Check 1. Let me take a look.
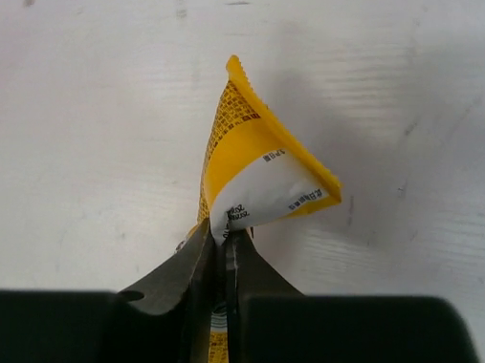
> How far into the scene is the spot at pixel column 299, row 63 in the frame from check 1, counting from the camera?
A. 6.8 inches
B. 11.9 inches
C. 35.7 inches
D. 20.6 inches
A
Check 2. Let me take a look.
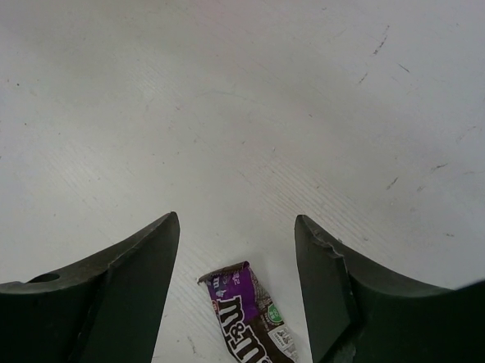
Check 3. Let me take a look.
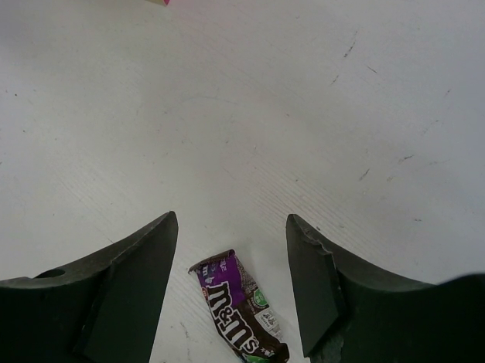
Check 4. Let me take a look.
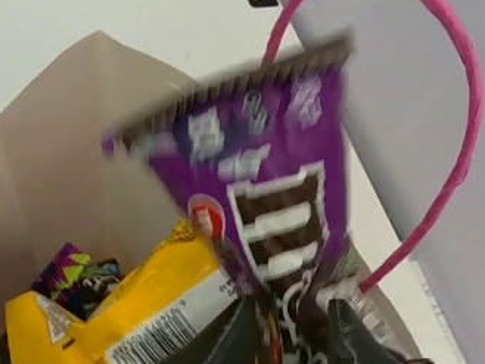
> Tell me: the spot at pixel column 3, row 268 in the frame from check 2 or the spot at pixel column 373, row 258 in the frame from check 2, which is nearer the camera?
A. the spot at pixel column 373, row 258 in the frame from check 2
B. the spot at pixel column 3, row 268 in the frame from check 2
A
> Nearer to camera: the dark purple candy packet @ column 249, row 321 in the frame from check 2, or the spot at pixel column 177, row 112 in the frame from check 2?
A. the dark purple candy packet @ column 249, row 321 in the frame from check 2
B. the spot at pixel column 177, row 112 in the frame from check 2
A
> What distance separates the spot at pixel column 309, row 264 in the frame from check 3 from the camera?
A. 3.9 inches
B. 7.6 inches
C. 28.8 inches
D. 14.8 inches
A
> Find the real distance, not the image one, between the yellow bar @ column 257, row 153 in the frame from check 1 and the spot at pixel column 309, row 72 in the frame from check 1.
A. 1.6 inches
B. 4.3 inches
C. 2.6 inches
C
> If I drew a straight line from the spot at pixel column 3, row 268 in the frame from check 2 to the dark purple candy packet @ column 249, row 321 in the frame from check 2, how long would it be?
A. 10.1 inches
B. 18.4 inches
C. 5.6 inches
A
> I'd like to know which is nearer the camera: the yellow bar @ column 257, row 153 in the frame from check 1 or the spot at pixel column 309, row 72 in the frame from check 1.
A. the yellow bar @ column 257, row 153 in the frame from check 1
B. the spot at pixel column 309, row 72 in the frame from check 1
A
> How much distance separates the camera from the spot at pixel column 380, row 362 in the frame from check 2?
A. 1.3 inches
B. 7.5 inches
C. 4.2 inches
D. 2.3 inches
D
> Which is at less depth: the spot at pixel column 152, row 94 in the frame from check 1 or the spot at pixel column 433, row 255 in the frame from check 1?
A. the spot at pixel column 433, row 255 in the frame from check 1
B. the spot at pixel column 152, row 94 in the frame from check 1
A
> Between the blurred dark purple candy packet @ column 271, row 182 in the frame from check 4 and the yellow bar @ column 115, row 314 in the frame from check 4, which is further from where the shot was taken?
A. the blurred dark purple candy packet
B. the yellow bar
B
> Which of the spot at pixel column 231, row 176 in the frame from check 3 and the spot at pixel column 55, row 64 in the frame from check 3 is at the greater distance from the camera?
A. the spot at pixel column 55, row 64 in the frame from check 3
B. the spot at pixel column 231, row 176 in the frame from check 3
A
